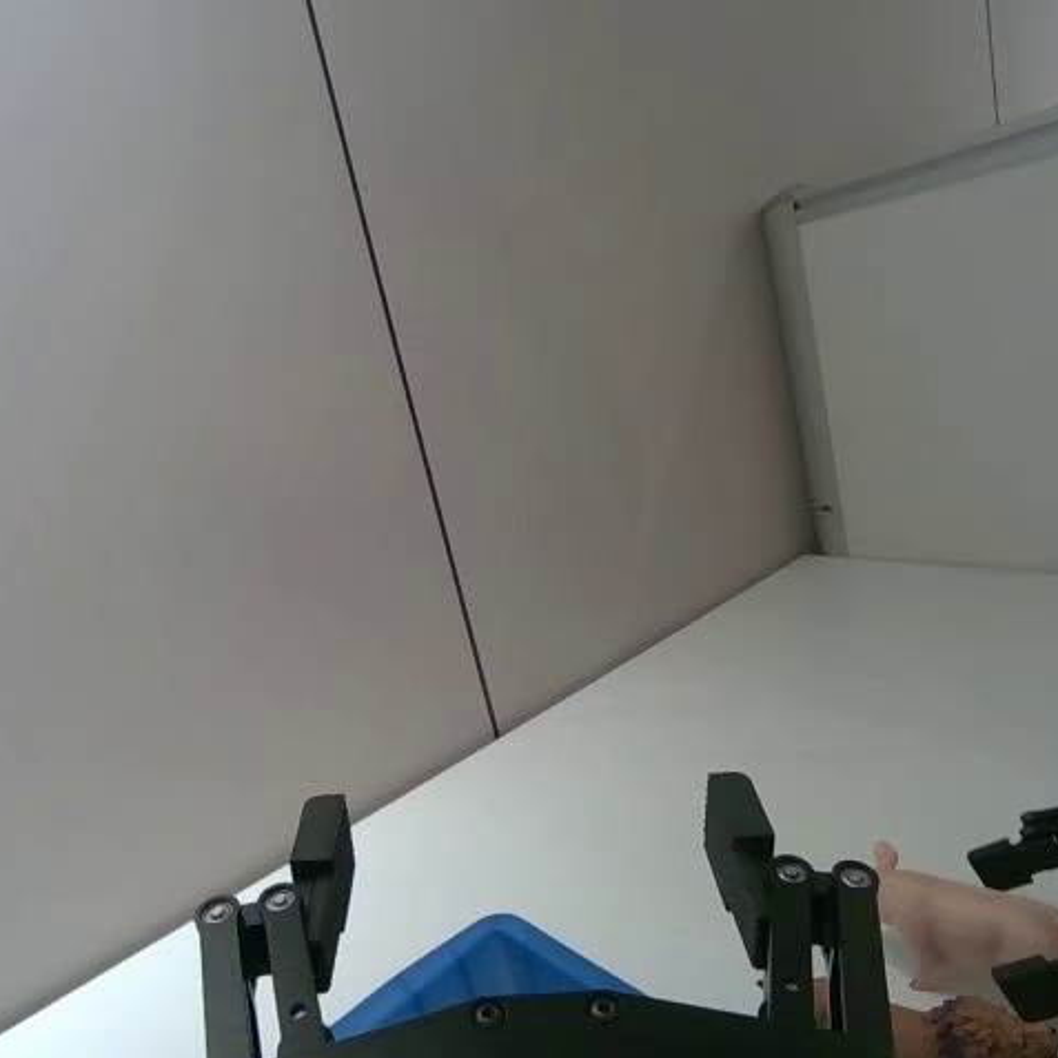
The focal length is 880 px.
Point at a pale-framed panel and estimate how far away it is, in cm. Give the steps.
Position in the image: (1010, 378)
Endpoints: (977, 147), (977, 564)
Apparent span = 564 − 147 = 417 px
Real span ≈ 33.2 cm
Depth = focal length × real span / apparent span = 880 × 33.2 / 417 = 70.1 cm
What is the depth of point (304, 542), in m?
0.566
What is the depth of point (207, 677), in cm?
53.3
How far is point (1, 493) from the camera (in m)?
0.461
